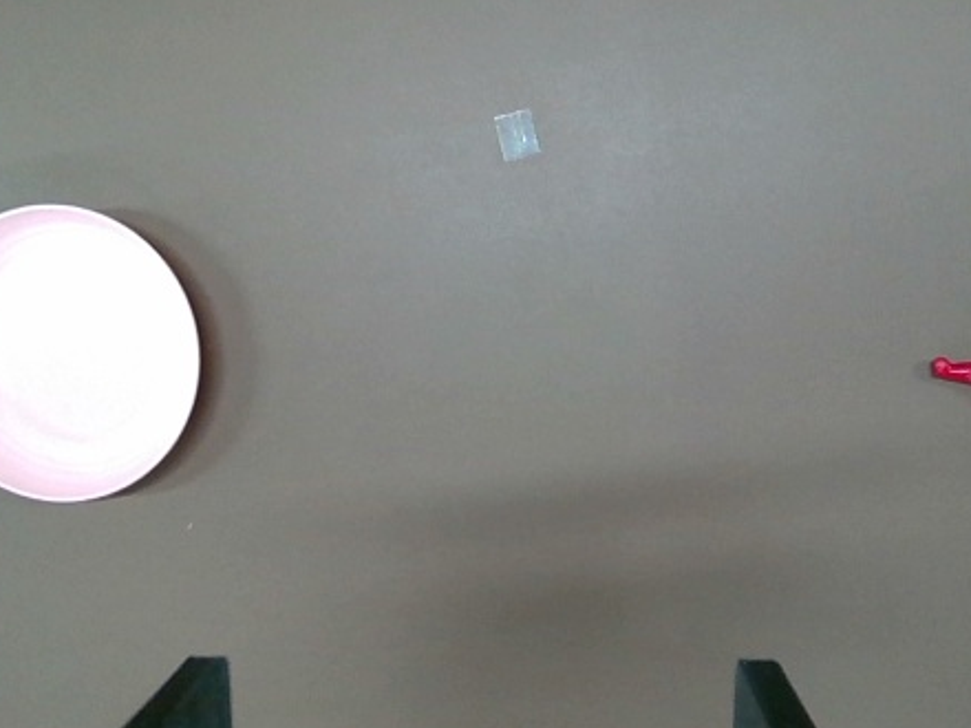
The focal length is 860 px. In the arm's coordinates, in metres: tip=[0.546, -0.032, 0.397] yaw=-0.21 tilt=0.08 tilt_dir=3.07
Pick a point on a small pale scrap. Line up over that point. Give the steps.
Small pale scrap: at (515, 126)
Where the gripper would land: (575, 389)
Offset right in the image ~ -0.036 m
Offset up in the image ~ 0.170 m
Image right, in the arm's axes = (cos(yaw), sin(yaw)) = (cos(-0.21), sin(-0.21)) = (0.978, -0.208)
Image up, in the arm's axes = (-sin(yaw), cos(yaw)) = (0.208, 0.978)
Move = offset right * image right + offset up * image up = -0.036 * (0.978, -0.208) + 0.170 * (0.208, 0.978) = (0.000, 0.174) m
New position = tip + move = (0.546, -0.032) + (0.000, 0.174) = (0.546, 0.142) m
Distance to move = sqrt(0.000**2 + 0.174**2) = 0.174 m
Lined up before moving (within 0.02 m)? 0.174 >= 0.02, so no
